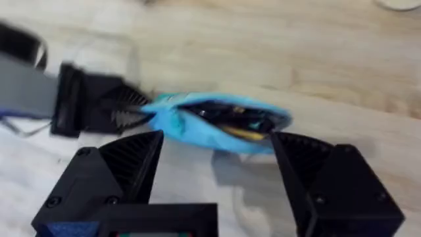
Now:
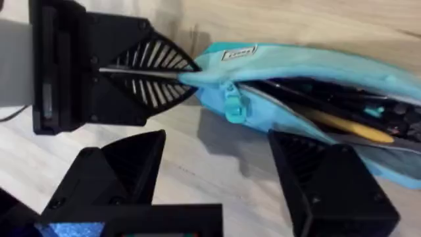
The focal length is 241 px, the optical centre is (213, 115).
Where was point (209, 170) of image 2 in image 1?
[162, 182]
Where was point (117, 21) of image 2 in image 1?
[110, 77]
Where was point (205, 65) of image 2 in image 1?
[158, 102]
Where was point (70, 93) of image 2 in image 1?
[80, 112]
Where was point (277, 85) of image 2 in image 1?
[199, 113]
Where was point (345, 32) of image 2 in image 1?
[236, 87]
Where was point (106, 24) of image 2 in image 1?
[103, 78]
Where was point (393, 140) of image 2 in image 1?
[261, 138]
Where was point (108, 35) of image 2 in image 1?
[104, 84]
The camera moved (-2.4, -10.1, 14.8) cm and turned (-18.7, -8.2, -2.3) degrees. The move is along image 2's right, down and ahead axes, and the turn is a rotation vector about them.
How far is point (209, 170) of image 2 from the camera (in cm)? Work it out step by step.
Same point in image 1: (162, 182)
Lens distortion: small
Corrected for the turn = (162, 182) rotated by (18.7, 8.2, 2.3) degrees = (198, 100)
Parallax in y = 100 - 170 = -70 px
Pixels from centre = 100 - 115 = -15 px
Depth = (focal length × move down - pixels from centre × move ahead) / parallax = (241 × (-10.1) - (-15) × 14.8) / (-70) = (-2434.1 - (-222)) / (-70) = -2212.1 / (-70) = 31.6 cm
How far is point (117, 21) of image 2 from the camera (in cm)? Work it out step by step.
Same point in image 1: (110, 77)
Lens distortion: small
Corrected for the turn = (110, 77) rotated by (18.7, 8.2, 2.3) degrees = (143, -11)
Parallax in y = -11 - 21 = -32 px
Pixels from centre = -11 - 115 = -126 px
Depth = (focal length × move down - pixels from centre × move ahead) / parallax = (241 × (-10.1) - (-126) × 14.8) / (-32) = (-2434.1 - (-1864.8)) / (-32) = -569.3 / (-32) = 17.8 cm
